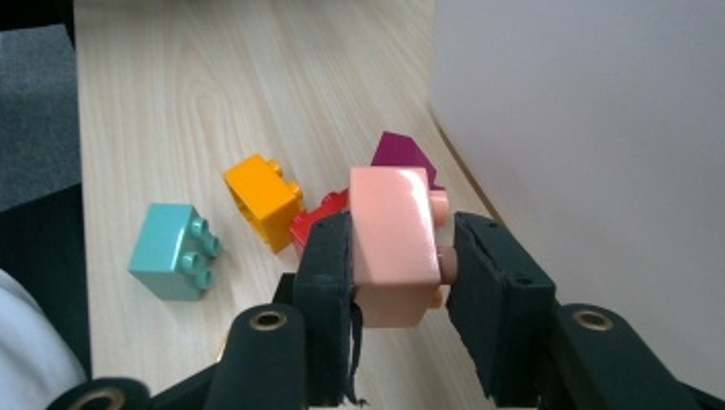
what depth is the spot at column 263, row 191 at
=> It's 19.0 cm away.
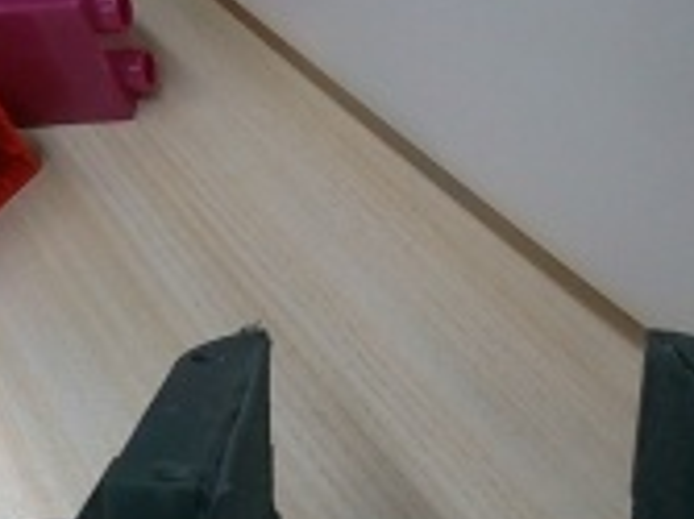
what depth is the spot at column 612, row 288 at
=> It's 14.5 cm away.
